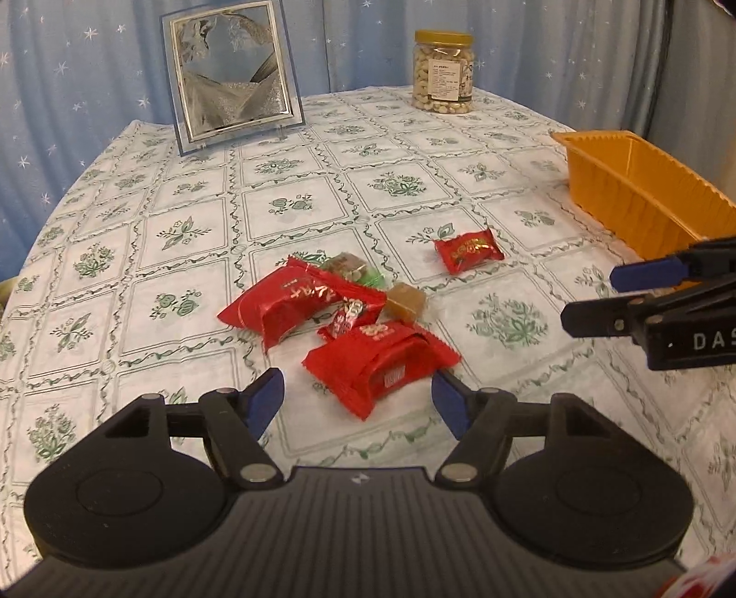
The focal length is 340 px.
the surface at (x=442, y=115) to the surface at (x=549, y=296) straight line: 0.388 m
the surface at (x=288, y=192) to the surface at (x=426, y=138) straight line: 0.203 m
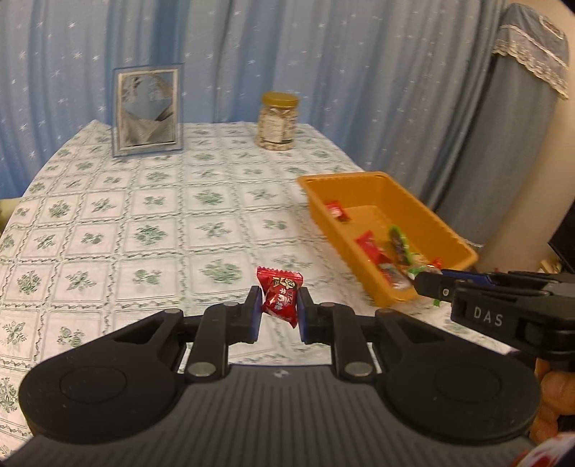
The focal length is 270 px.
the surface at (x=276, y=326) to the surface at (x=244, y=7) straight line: 0.854 m
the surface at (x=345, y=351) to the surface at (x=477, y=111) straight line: 1.488 m
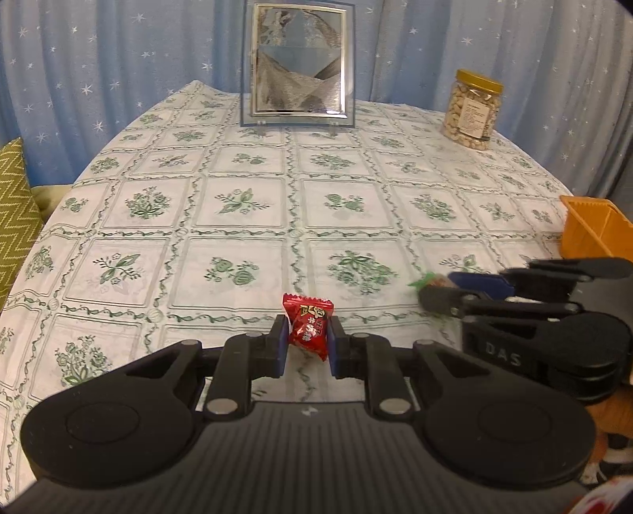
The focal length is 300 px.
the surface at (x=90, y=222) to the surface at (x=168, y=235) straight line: 0.101 m
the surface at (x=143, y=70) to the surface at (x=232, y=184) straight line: 0.552 m
